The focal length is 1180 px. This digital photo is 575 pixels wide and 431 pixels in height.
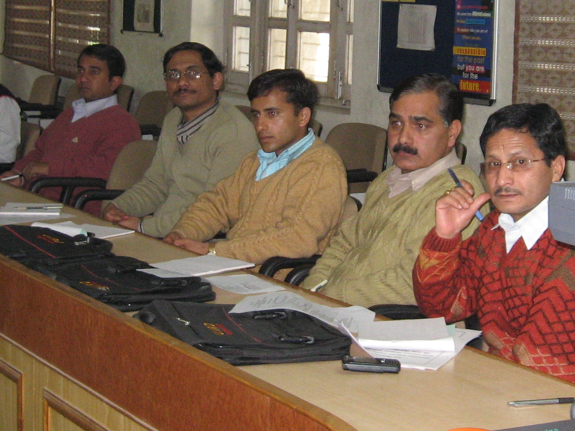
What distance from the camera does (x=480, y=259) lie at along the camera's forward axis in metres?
2.96

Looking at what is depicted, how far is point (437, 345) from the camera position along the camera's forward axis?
7.83ft

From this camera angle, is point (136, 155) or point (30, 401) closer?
point (30, 401)

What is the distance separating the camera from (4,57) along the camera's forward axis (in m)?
10.2

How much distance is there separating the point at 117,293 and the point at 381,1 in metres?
3.56

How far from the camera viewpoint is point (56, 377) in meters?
2.70

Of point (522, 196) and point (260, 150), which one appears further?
point (260, 150)

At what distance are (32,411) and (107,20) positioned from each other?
5.92m

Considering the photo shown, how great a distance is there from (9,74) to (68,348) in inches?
312

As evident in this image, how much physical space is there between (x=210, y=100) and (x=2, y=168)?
134 cm

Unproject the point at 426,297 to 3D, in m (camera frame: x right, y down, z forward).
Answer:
(0.36, 0.21, 3.04)

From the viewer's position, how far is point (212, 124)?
189 inches

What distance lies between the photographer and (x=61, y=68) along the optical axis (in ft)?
29.9

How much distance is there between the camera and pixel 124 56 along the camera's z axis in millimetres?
8309

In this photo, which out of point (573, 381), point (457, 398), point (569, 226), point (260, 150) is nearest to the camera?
point (569, 226)

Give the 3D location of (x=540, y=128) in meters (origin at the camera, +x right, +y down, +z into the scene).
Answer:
(0.63, -0.21, 2.90)

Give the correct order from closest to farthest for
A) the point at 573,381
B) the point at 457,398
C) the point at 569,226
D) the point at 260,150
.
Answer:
the point at 569,226 → the point at 457,398 → the point at 573,381 → the point at 260,150

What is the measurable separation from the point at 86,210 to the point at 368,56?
5.61 ft

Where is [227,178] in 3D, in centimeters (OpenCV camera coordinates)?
(-22, -14, 444)

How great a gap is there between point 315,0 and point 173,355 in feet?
15.7

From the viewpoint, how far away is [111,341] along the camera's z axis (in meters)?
2.38

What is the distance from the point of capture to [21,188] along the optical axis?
5.35 m
